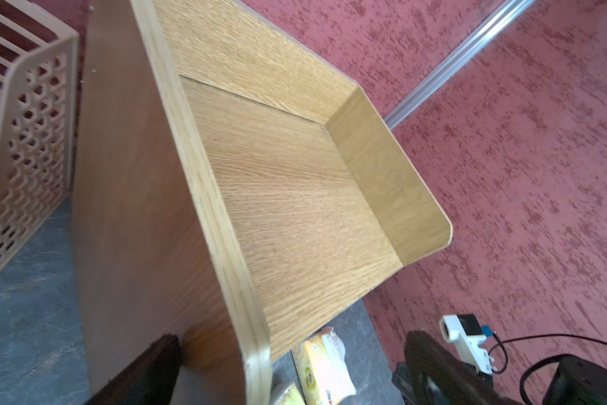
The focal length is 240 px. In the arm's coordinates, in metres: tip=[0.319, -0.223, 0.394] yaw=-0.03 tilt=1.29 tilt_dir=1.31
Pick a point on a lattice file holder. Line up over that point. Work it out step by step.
Lattice file holder: at (20, 36)
Spot straight below the gripper: (214, 374)
Error right in the image ≈ -0.245 m
Error up in the image ≈ 0.263 m
Image right, in the arm's axes = (cos(yaw), sin(yaw)) = (cos(-0.03), sin(-0.03)) = (1.000, -0.030)
Image up, in the arm's axes = (-sin(yaw), cos(yaw)) = (0.030, 1.000)
Move = error right * image right + error up * image up = -0.245 * (1.000, -0.030) + 0.263 * (0.030, 1.000) = (-0.237, 0.270) m
Goal = tip + move = (0.319, -0.223) + (-0.237, 0.270) = (0.082, 0.047) m
Distance to move = sqrt((-0.237)^2 + 0.270^2) = 0.359 m
Lined up before the move (within 0.02 m)? 0.359 >= 0.02, so no
